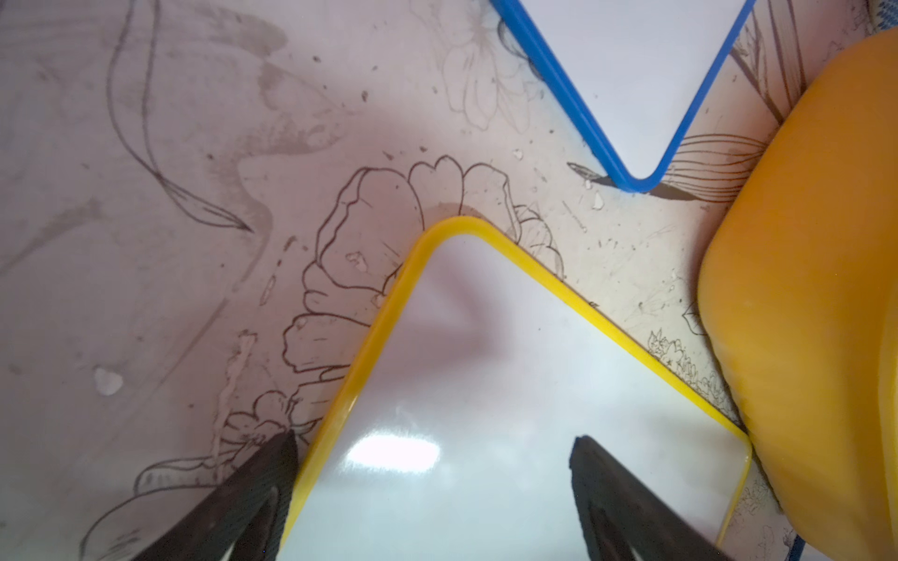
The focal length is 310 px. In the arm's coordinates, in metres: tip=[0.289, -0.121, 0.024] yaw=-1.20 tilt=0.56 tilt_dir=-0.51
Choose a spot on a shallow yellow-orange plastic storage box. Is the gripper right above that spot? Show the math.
Shallow yellow-orange plastic storage box: pixel (800, 267)
Going straight down, the gripper lands at: (416, 426)
Gap right in the image ≈ 0.154 m
Gap up in the image ≈ 0.048 m
Image right, in the arm's axes = (cos(yaw), sin(yaw)) = (cos(-1.20), sin(-1.20)) = (0.362, -0.932)
Image up, in the arm's axes = (-sin(yaw), cos(yaw)) = (0.932, 0.362)
Move = gap right × image right + gap up × image up = 0.154 × (0.362, -0.932) + 0.048 × (0.932, 0.362) = (0.100, -0.126) m
Target = tip + move = (0.289, -0.121) + (0.100, -0.126) = (0.389, -0.247) m
Length of the move = √(0.100² + (-0.126)²) = 0.161 m
Lined up (within 0.02 m)? 0.161 ≥ 0.02, so no
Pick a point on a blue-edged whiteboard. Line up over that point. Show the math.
Blue-edged whiteboard: pixel (628, 59)
Going straight down, the gripper lands at: (416, 426)
Gap right in the image ≈ 0.092 m
Gap up in the image ≈ 0.127 m
Image right, in the arm's axes = (cos(yaw), sin(yaw)) = (cos(-1.20), sin(-1.20)) = (0.362, -0.932)
Image up, in the arm's axes = (-sin(yaw), cos(yaw)) = (0.932, 0.362)
Move = gap right × image right + gap up × image up = 0.092 × (0.362, -0.932) + 0.127 × (0.932, 0.362) = (0.152, -0.040) m
Target = tip + move = (0.289, -0.121) + (0.152, -0.040) = (0.441, -0.161) m
Length of the move = √(0.152² + (-0.040)²) = 0.157 m
Lined up before the move (within 0.02 m)? 0.157 ≥ 0.02, so no
